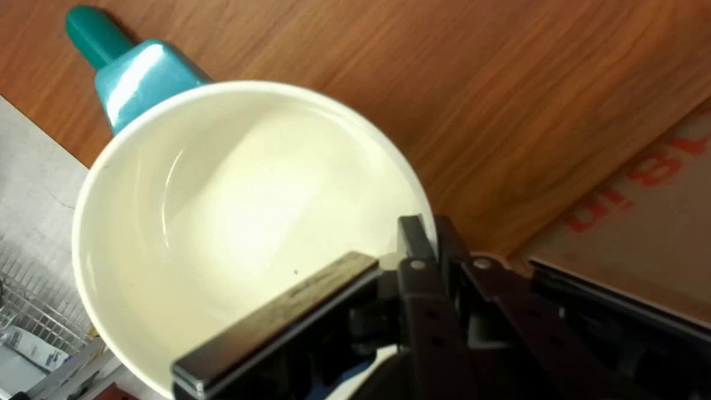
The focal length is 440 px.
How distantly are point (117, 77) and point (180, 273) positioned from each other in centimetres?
12.4

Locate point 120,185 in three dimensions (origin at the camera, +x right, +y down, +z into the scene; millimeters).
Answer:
(-91, -5, 171)

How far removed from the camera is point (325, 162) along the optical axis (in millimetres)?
189

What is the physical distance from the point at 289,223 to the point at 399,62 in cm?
11.6

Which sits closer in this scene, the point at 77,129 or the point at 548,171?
the point at 548,171

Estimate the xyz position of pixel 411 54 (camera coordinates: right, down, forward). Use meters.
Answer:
(0.031, -0.082, 0.249)

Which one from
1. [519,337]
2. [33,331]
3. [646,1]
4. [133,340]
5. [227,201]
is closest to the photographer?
[519,337]

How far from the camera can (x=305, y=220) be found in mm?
200

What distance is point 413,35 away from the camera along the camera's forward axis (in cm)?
24.6

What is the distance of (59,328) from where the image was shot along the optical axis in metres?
1.219

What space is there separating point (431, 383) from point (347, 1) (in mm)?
221

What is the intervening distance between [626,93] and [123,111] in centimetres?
28.0

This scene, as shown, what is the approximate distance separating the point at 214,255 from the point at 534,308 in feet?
0.484

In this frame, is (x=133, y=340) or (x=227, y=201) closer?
(x=133, y=340)

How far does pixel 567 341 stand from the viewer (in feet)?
0.291

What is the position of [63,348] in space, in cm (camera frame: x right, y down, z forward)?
(-80.8, 41.2, 121.9)

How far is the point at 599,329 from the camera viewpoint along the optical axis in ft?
0.368

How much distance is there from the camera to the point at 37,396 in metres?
0.863

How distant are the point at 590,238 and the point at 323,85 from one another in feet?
0.562

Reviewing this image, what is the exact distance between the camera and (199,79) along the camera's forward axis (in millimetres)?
254

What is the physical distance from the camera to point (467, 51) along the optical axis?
0.245 metres

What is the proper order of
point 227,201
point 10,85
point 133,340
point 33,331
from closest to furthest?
point 133,340 < point 227,201 < point 10,85 < point 33,331

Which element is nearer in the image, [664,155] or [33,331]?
[664,155]
